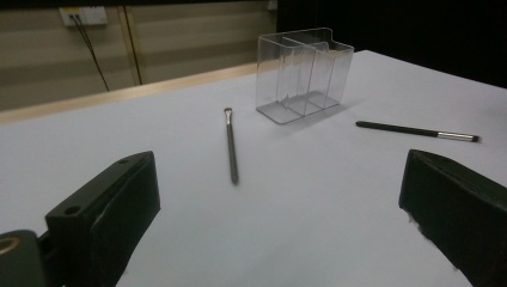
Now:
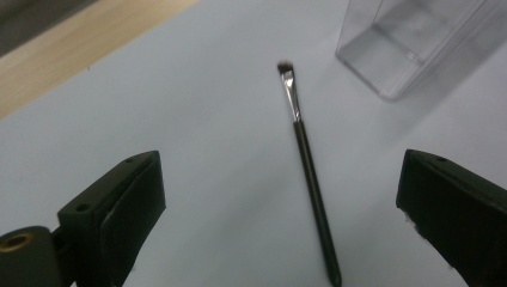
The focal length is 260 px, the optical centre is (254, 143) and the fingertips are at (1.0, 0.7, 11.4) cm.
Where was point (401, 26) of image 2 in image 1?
[292, 103]
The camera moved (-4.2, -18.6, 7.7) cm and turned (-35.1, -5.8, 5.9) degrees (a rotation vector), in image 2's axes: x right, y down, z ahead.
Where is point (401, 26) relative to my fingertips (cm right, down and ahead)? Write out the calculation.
Same point in image 1: (292, 103)
Lens distortion: small
Corrected for the turn = (292, 103) rotated by (35.1, 5.8, -5.9) degrees = (324, -119)
Disparity in y = -119 - 26 = -145 px
Pixels from centre = -119 - 143 = -262 px
Depth = (focal length * move down - pixels from centre * move ahead) / disparity = (260 * (-18.6) - (-262) * 7.7) / (-145) = (-4836 - (-2017.4)) / (-145) = -2818.6 / (-145) = 19.4 cm
Right of the camera = (x - centre x) * depth / focal length = (401 - 254) * 19.4 / 260 = 11.0 cm
Down from the camera = (y - centre y) * depth / focal length = (26 - 143) * 19.4 / 260 = -8.7 cm
Offset = (right, down, depth) - fingertips = (11.0, -8.7, 19.4) - (1.0, 0.7, 11.4) = (10.0, -9.4, 8.0) cm
Between the fingers? no
